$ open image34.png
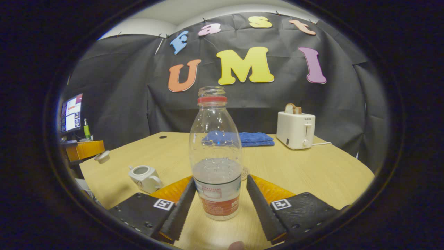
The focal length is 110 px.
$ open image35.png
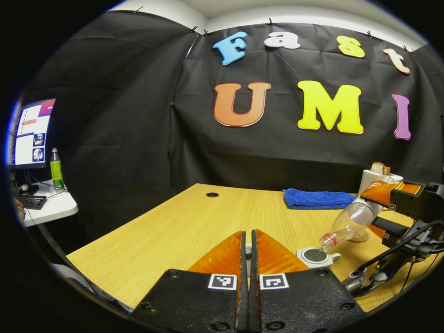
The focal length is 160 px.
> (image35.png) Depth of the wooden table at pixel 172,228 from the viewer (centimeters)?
It's 34.4 cm away.
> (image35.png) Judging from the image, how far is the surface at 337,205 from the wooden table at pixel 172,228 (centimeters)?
Best guess: 55.0 cm.
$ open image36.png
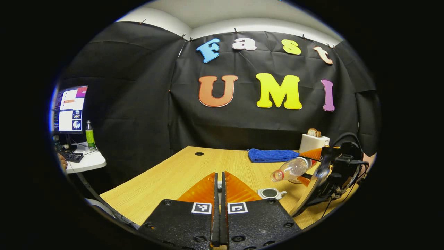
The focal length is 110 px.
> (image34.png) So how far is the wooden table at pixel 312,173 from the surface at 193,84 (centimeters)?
approx 83.9 cm
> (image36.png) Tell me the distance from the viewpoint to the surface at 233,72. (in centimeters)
The surface at 233,72 sits about 77.7 cm away.
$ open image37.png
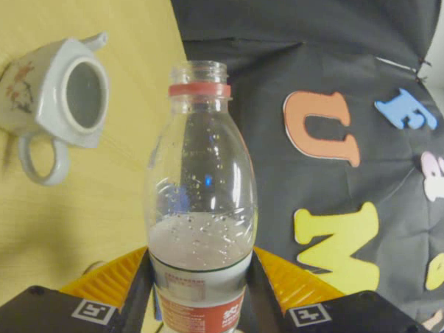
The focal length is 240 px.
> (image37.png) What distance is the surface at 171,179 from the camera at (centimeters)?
9.9 cm.
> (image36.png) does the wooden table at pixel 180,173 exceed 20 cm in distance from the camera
Yes.
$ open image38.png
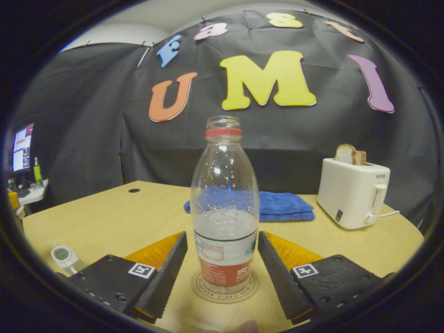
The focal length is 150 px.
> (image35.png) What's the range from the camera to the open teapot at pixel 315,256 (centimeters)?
About 17.2 cm.
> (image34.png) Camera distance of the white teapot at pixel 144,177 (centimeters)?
Estimated at 17.1 cm.
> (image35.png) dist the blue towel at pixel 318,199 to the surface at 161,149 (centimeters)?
They're about 80.2 cm apart.
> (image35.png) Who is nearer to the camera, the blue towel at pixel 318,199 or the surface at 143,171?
The blue towel at pixel 318,199 is closer.
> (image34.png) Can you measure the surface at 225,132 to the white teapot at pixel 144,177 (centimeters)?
I'd say 18.9 cm.
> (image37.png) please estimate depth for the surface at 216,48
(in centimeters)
Around 81.0 cm.
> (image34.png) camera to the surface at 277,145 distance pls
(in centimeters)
I'd estimate 46.0 cm.
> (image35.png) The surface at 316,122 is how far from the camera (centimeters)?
Depth: 60.6 cm.
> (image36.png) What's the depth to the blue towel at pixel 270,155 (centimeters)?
Looks like 55.7 cm.
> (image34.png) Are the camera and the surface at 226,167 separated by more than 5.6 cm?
Yes.
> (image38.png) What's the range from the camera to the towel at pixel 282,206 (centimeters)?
The depth is 34.4 cm.
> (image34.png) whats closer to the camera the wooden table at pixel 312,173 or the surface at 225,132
Looks like the surface at 225,132.
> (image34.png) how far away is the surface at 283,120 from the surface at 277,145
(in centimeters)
They're about 13.1 cm apart.
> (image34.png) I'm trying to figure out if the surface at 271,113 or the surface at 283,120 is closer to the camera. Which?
The nearer one is the surface at 283,120.
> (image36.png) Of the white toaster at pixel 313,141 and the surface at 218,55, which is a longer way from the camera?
It would be the surface at 218,55.
